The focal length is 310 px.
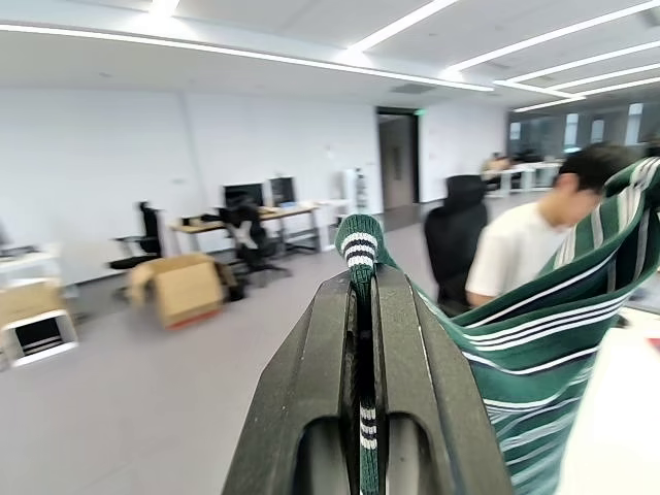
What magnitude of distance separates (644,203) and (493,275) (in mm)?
943

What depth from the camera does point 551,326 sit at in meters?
0.128

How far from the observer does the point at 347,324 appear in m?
0.070

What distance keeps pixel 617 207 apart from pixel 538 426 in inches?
4.57

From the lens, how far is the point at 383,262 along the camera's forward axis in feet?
0.314

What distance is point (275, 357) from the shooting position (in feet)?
0.214

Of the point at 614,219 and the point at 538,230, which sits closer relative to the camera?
the point at 614,219

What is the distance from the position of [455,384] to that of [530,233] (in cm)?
108.8

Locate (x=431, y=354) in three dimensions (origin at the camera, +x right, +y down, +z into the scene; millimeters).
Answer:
(18, 18, 62)

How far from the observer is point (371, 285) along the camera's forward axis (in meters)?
0.082

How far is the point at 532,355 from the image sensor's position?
12.3 centimetres

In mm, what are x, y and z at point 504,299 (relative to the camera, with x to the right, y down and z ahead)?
(73, 16, 139)

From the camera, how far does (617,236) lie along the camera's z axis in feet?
0.464

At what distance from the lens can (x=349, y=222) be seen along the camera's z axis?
10.5 cm

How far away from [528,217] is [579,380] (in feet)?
3.356

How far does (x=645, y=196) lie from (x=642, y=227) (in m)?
0.022

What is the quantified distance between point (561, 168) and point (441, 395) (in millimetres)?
1102

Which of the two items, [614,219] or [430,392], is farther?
[614,219]

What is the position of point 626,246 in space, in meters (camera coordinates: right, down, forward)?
(0.134, -0.008, 0.145)

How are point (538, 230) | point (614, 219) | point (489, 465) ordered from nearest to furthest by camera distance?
point (489, 465) → point (614, 219) → point (538, 230)

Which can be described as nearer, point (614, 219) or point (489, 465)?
point (489, 465)

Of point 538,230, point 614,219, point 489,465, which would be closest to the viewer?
point 489,465

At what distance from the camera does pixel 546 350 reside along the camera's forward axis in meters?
0.125
